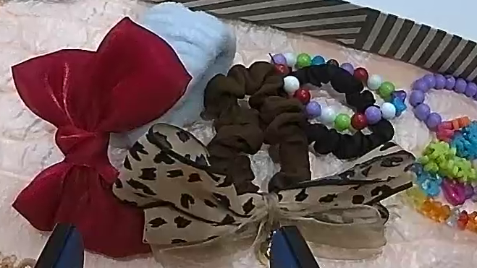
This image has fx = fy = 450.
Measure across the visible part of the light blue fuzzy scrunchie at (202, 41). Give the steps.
Physical span ≈ 5.9 cm
Edges: (182, 4), (199, 116)
Apparent span = √((199 - 182)² + (116 - 4)²) = 113 px
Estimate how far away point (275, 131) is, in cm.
21.0
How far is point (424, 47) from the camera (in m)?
0.236
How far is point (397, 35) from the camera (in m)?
0.235
